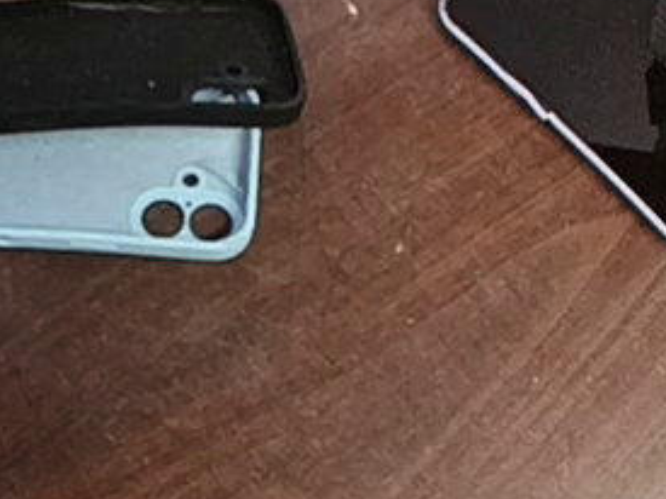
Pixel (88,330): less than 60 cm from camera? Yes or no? Yes
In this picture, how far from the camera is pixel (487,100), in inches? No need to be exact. 13 in
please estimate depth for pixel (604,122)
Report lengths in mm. 334 mm
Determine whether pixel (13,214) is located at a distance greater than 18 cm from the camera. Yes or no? Yes
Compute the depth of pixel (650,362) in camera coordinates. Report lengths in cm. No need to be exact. 31 cm
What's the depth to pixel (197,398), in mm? 275 mm
